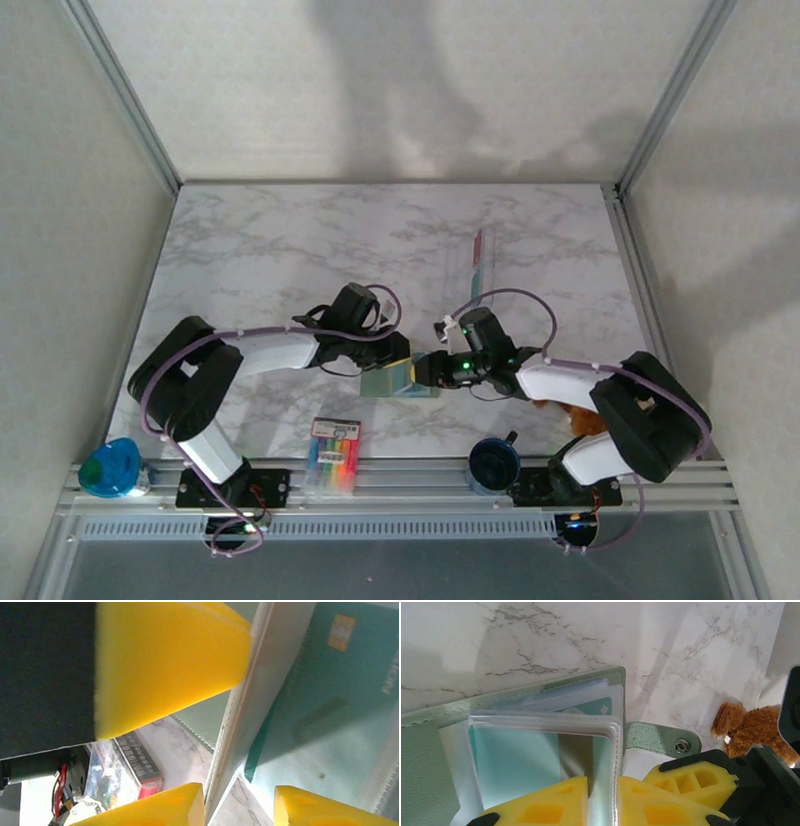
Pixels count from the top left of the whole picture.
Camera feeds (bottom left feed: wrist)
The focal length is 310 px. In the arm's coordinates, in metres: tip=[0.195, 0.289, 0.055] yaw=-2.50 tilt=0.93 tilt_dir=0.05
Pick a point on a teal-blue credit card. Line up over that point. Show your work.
Teal-blue credit card: pixel (339, 686)
Spot straight below the gripper: (302, 779)
Error right in the picture ≈ 0.015 m
Error up in the picture ≈ 0.035 m
Picture right, in the arm's axes = (cos(yaw), sin(yaw)) = (cos(-2.50), sin(-2.50)) = (-0.801, -0.598)
Picture up, in the arm's axes = (-sin(yaw), cos(yaw)) = (0.598, -0.801)
Move = error right × picture right + error up × picture up = 0.015 × (-0.801, -0.598) + 0.035 × (0.598, -0.801) = (0.009, -0.037) m
Target = tip + move = (0.195, 0.289) + (0.009, -0.037) = (0.204, 0.252) m
Distance to move = √(0.009² + (-0.037)²) = 0.038 m
Lined up before the move (within 0.02 m)? 0.038 ≥ 0.02, so no
